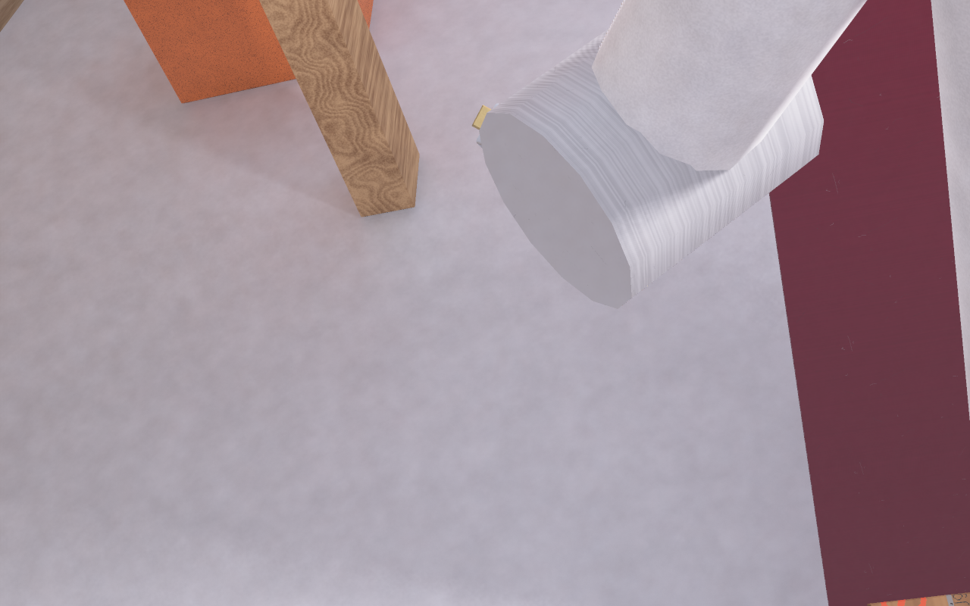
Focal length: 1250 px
Input: Pixel (801,172) — depth?
Output: around 0.92 meters
Input: pixel (394,192) further than 1.1 meters from cam
Reply YES or NO.
Output: YES
Input: How much is the distance from pixel (394,192) to pixel (531,207)?
Output: around 1.79 meters
Input: Estimate, in the real 3D scene, the distance from pixel (801,172) to pixel (383,96).
Output: around 1.30 meters
Input: If you measured from the camera, would pixel (531,207) or pixel (476,526) be closer?
Output: pixel (531,207)
Input: Estimate the real-world distance between pixel (83,441) and pixel (930,484).
Output: around 1.37 meters
Input: Identify the one closer to the camera: pixel (930,484) or pixel (83,441).
Output: pixel (930,484)
